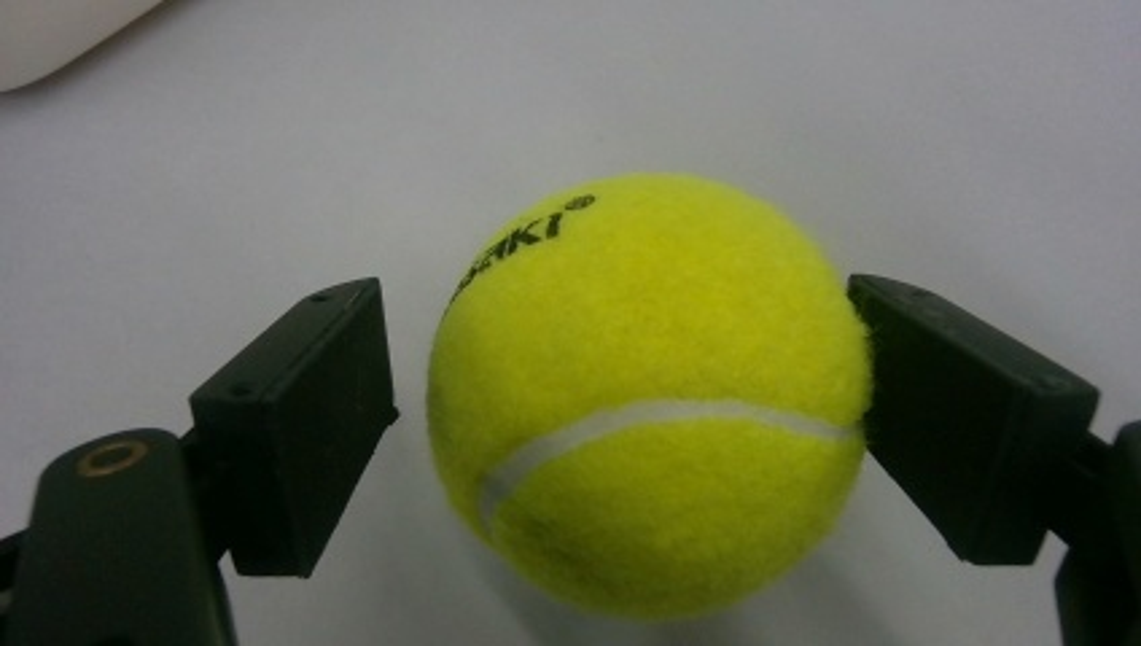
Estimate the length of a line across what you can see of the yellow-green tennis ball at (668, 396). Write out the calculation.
Real size ≈ 5.8 cm
Endpoints: (430, 368), (858, 420)
Apparent size = √((858 - 430)² + (420 - 368)²) = 431 px
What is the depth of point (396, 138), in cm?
15.0
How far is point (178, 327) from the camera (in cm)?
13.6
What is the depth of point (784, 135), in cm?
14.7
